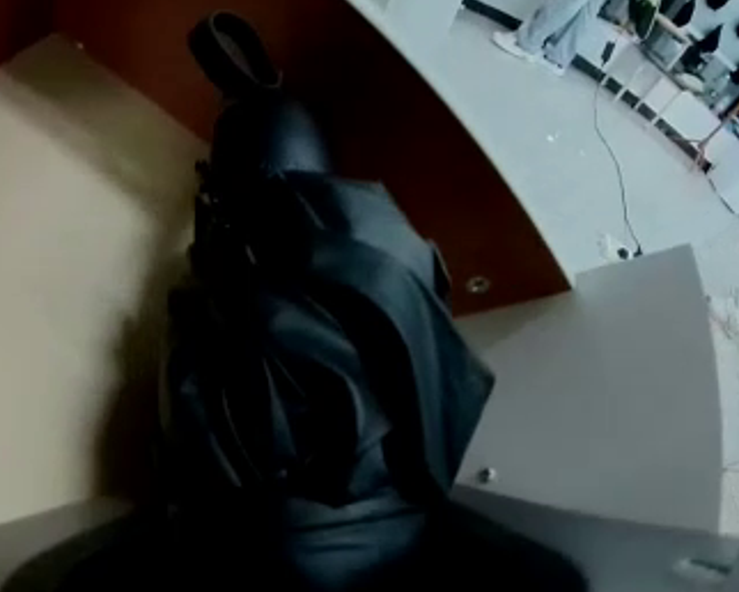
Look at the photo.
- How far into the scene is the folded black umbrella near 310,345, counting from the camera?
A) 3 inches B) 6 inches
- A
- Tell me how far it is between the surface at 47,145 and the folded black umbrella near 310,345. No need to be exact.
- 6 inches
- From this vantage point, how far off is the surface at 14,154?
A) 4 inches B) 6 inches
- A
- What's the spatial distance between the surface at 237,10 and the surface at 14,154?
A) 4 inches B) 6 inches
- A
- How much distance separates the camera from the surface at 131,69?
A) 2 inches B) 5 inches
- B
